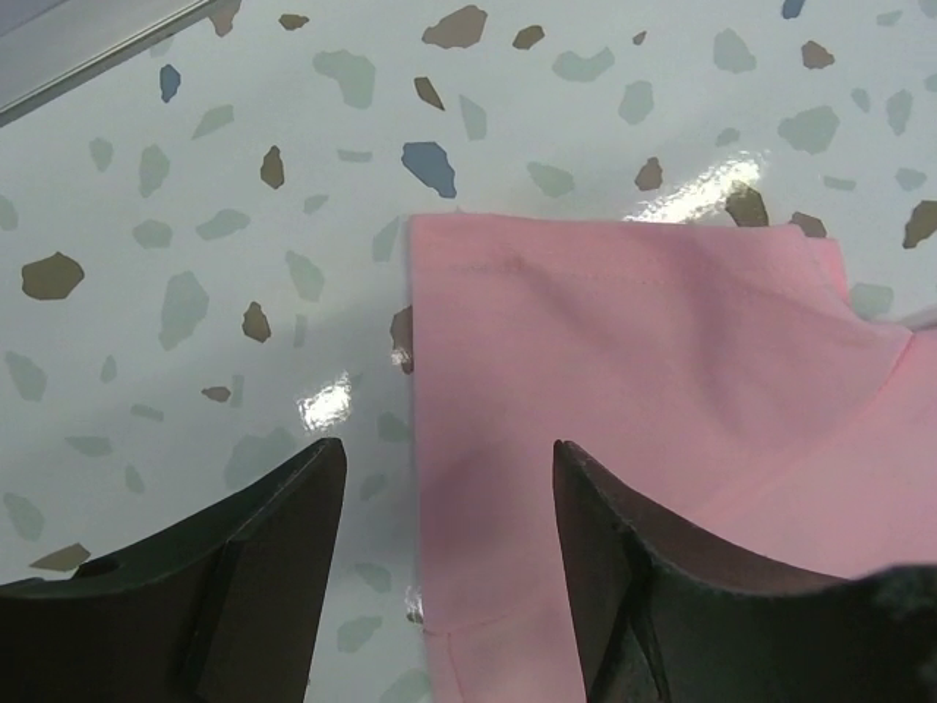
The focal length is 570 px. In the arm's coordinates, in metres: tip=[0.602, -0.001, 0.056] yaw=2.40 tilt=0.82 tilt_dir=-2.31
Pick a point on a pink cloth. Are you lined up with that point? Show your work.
Pink cloth: pixel (704, 358)
Going straight down, the gripper lands at: (451, 429)
Error right in the image ≈ 0.082 m
Error up in the image ≈ 0.024 m
Image right, in the arm's axes = (cos(yaw), sin(yaw)) = (cos(2.40), sin(2.40)) = (-0.737, 0.675)
Image up, in the arm's axes = (-sin(yaw), cos(yaw)) = (-0.675, -0.737)
Move = error right × image right + error up × image up = 0.082 × (-0.737, 0.675) + 0.024 × (-0.675, -0.737) = (-0.077, 0.038) m
Goal = tip + move = (0.602, -0.001) + (-0.077, 0.038) = (0.525, 0.037) m
Distance to move = √((-0.077)² + 0.038²) = 0.086 m
Lined up (within 0.02 m)? 0.086 ≥ 0.02, so no
